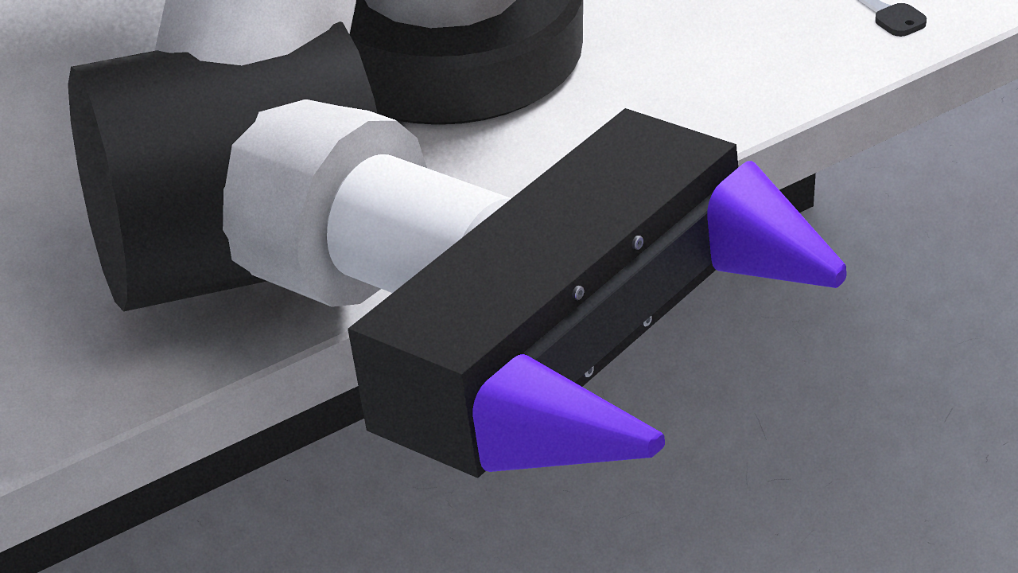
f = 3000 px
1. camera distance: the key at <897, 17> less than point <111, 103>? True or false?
false
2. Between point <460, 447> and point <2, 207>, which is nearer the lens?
point <460, 447>
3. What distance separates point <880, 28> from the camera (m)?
1.34 meters
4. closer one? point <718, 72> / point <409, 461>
point <718, 72>
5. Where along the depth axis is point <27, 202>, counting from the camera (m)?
1.24 meters
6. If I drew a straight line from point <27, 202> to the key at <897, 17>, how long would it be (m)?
0.40 meters
